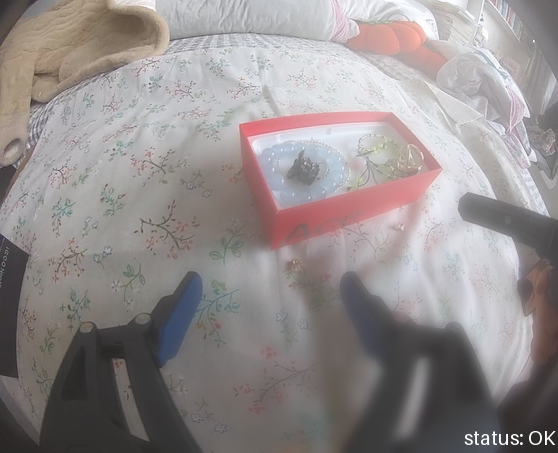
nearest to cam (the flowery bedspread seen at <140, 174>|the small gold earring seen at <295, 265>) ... the small gold earring
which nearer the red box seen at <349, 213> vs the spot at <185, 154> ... the red box seen at <349, 213>
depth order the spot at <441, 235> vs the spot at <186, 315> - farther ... the spot at <441, 235>
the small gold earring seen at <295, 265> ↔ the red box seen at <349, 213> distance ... 2 inches
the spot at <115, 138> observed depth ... 9 inches
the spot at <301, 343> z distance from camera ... 5 inches
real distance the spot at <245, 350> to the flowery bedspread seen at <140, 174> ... 8 inches
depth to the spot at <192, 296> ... 4 inches
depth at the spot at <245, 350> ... 5 inches
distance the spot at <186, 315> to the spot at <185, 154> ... 7 inches
